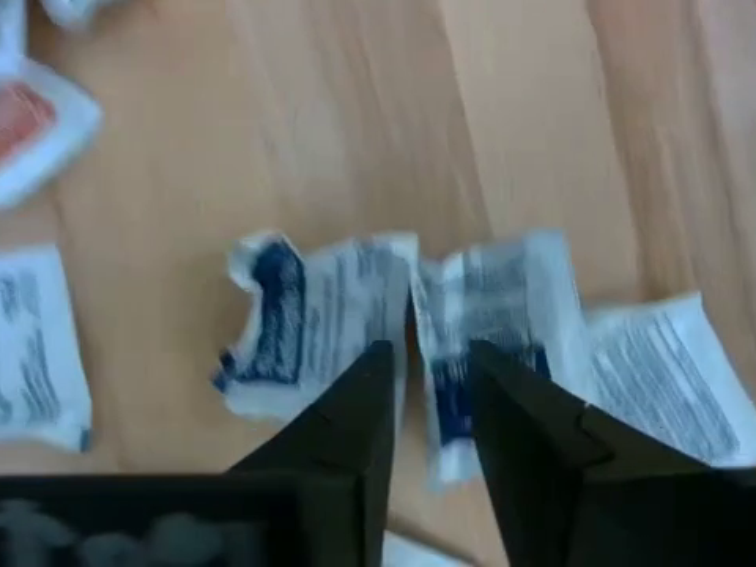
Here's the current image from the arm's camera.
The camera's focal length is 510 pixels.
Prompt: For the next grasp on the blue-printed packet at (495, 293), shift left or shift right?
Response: right

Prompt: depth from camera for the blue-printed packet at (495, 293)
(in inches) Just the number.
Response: 4.2

